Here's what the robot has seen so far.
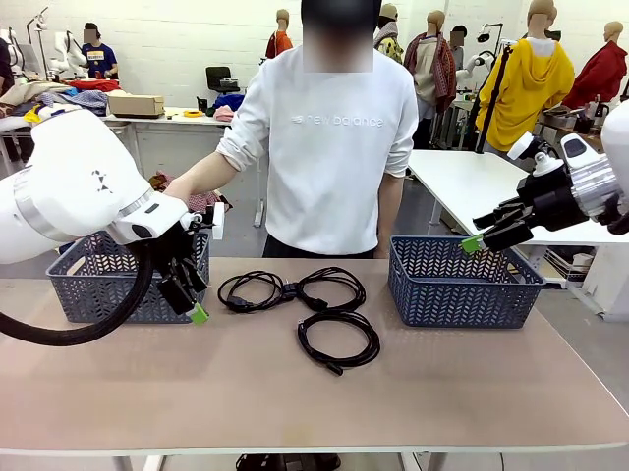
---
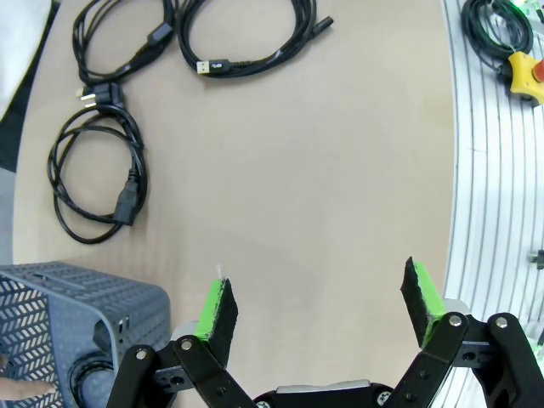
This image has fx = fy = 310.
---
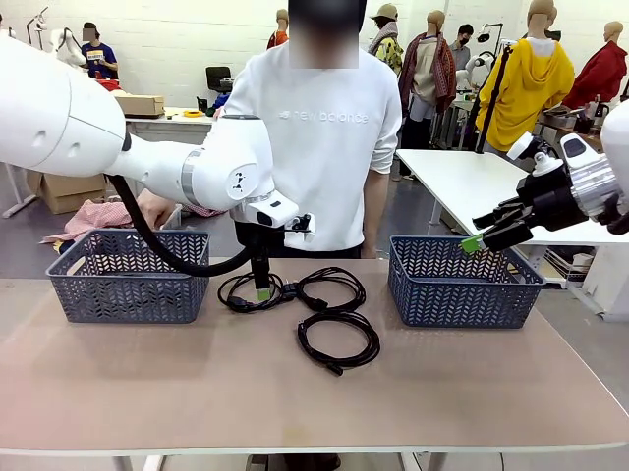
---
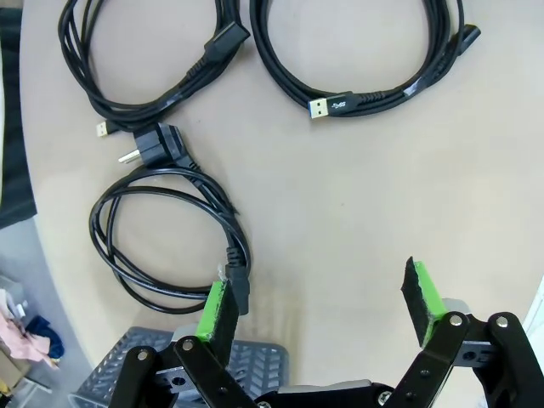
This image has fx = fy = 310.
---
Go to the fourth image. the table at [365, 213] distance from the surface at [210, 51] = 18 cm
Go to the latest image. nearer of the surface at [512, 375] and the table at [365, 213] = the surface at [512, 375]
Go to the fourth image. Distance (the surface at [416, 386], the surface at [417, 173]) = 20 cm
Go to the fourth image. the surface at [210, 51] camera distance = 19 cm
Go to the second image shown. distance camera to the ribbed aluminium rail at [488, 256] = 42 cm
